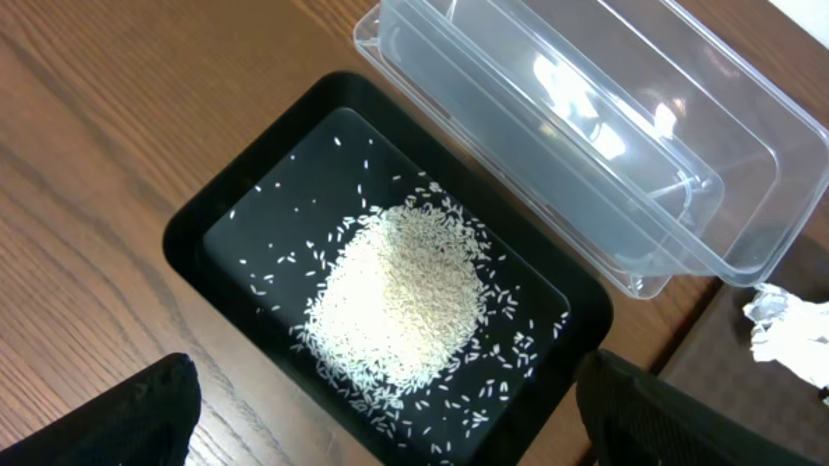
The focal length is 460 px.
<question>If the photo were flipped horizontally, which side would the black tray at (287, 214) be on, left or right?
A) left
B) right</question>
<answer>B</answer>
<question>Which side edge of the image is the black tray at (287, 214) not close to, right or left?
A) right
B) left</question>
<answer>A</answer>
